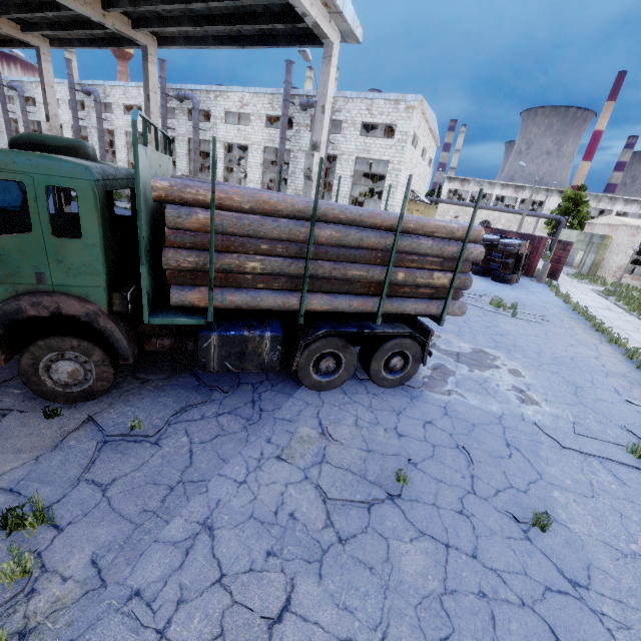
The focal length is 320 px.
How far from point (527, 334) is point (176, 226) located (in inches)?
494

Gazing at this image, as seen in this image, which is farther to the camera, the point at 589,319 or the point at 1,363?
the point at 589,319

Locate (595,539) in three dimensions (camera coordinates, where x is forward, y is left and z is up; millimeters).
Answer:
(4352, -3733, -2971)

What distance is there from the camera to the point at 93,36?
1232 cm

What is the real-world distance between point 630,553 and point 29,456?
8.07 metres

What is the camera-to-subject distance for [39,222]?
4.13 meters

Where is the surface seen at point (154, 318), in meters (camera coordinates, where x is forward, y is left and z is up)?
(4.82, 2.49, 0.02)

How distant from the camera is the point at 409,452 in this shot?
5.38 meters

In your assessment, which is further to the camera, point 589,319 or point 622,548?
point 589,319

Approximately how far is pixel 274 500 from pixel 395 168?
1052 inches

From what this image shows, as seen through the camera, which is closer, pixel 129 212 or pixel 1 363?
pixel 1 363

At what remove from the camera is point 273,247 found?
5.09 m

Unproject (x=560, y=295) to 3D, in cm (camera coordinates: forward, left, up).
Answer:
(1920, -1437, 147)

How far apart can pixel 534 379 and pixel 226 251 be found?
850 centimetres

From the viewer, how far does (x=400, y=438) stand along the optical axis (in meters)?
5.66

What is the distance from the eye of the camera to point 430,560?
12.4 feet

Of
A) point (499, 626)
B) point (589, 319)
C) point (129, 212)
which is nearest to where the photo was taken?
point (499, 626)

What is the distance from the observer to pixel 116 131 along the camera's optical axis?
35.8m

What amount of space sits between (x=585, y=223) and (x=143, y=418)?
5133cm

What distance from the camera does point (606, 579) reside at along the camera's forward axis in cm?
386

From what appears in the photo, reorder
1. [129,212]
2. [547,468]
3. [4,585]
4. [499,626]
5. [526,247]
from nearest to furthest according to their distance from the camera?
1. [4,585]
2. [499,626]
3. [547,468]
4. [526,247]
5. [129,212]

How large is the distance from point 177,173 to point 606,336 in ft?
124

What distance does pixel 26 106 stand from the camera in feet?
132
